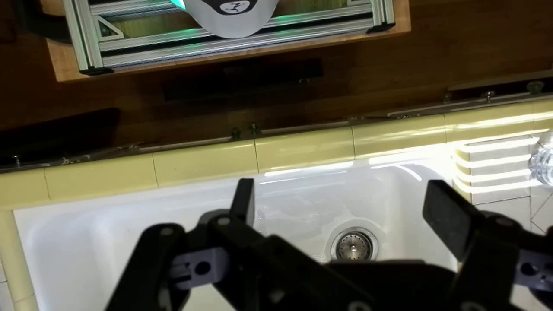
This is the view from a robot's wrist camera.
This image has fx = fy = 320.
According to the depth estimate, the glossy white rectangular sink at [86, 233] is 567 millimeters from the camera.
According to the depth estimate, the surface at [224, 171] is 487 millimeters from the camera.
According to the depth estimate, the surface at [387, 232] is 645 millimeters from the camera.
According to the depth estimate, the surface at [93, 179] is 471 millimeters from the camera.
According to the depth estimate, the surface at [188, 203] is 620 millimeters from the camera.
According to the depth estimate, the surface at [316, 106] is 1314 millimeters from the camera.
